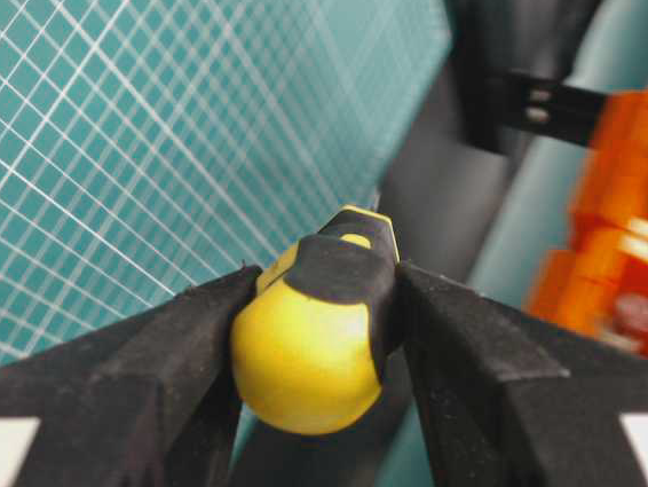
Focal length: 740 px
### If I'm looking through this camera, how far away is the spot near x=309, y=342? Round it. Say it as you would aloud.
Five inches

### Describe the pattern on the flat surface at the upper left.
A grid of white lines

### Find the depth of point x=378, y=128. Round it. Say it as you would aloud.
Seventeen inches

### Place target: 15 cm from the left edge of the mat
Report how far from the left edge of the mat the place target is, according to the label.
15 cm

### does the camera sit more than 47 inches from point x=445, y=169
No

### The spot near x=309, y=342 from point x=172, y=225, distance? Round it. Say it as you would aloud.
Eight inches

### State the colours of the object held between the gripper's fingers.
The held object is yellow and black.

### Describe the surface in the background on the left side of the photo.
It is a flat teal surface that looks like a cutting mat.

